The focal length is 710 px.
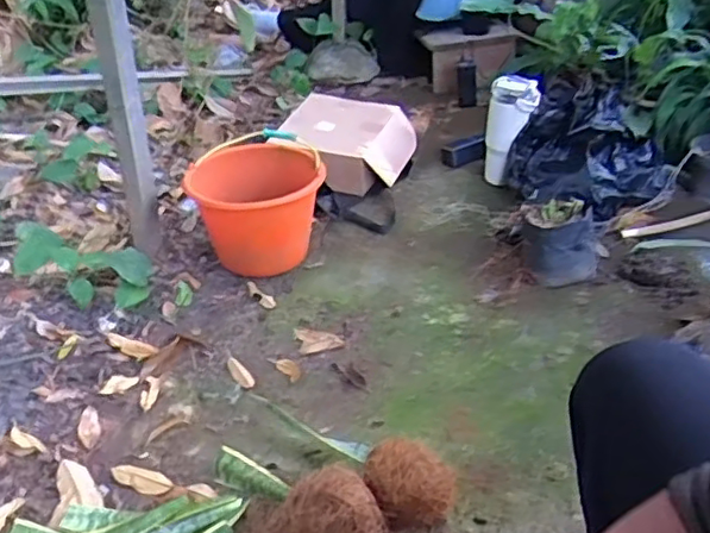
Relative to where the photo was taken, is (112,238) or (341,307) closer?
(341,307)

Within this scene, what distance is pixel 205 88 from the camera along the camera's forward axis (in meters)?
1.957

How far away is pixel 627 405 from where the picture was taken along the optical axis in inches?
23.14

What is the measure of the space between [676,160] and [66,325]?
124.8cm

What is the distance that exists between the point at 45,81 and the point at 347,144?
2.568 ft

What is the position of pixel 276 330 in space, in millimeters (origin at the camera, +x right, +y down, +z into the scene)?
(-139, 112, 1248)

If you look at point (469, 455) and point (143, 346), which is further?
point (143, 346)

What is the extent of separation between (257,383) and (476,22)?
1.305m

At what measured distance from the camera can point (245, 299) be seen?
133.1 centimetres

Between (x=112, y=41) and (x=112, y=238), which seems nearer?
(x=112, y=41)

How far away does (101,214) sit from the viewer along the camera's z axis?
60.45 inches

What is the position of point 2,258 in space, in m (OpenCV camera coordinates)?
(-0.670, -0.015, 1.346)

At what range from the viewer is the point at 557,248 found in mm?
1219

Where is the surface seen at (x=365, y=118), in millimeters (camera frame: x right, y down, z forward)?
(25, -347, 1655)

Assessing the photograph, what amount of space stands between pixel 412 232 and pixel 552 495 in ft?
2.202

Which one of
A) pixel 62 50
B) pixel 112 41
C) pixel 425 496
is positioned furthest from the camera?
pixel 62 50

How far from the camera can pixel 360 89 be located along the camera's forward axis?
6.915 ft

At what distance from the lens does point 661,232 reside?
136.1cm

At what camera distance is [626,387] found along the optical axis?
0.588 metres

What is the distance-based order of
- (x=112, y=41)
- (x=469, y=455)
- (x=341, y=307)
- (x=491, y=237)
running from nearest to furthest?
(x=469, y=455)
(x=112, y=41)
(x=341, y=307)
(x=491, y=237)

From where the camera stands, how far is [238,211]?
51.06 inches

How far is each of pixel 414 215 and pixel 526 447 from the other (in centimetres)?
63.9

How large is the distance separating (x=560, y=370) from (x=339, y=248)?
53.1 cm
